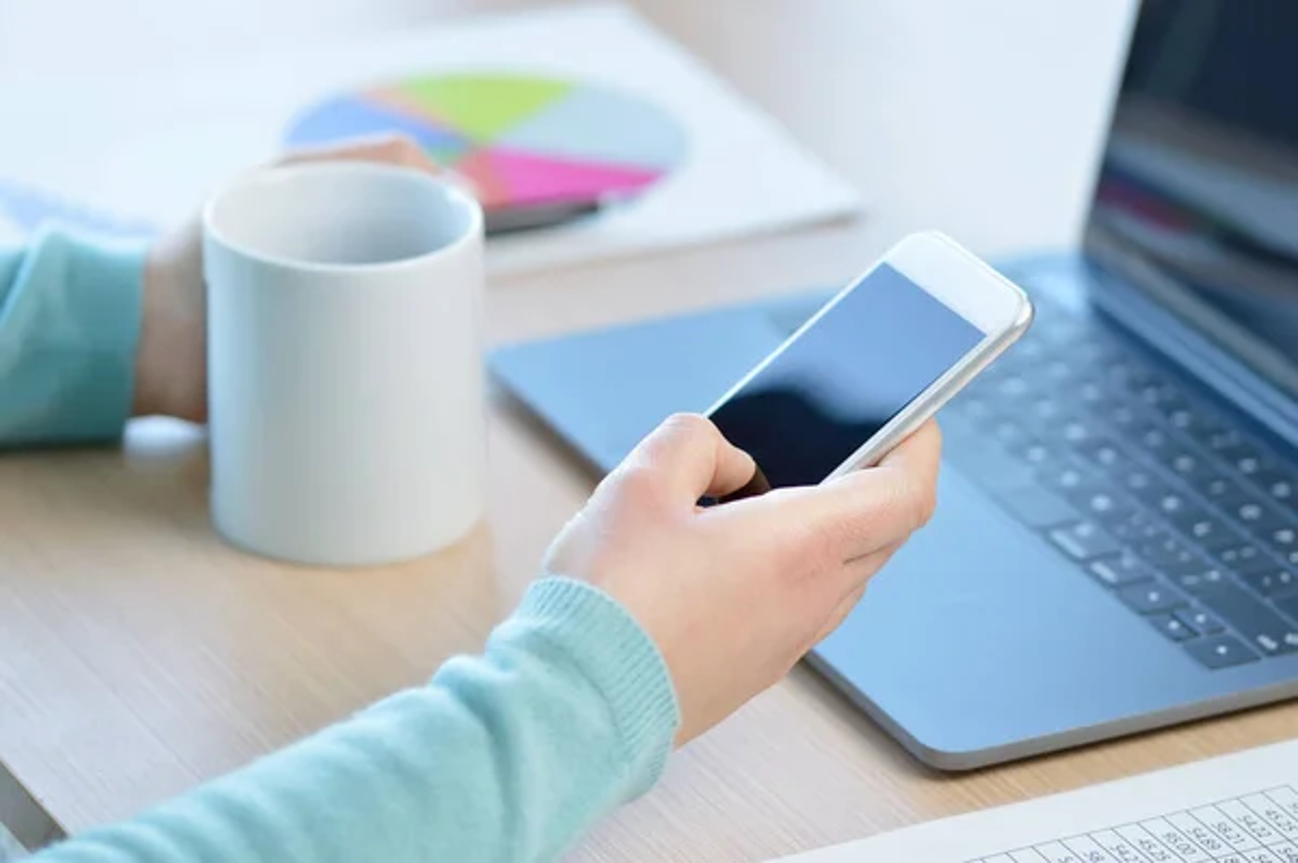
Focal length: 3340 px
the white ceramic mug breadth - 7.5 centimetres.
line length the white ceramic mug at (342, 362) to the knit sweater cuff at (613, 667) - 15.1 centimetres.
length of the white ceramic mug - 11.1 centimetres.
lens-to-white ceramic mug distance - 90.6 centimetres.
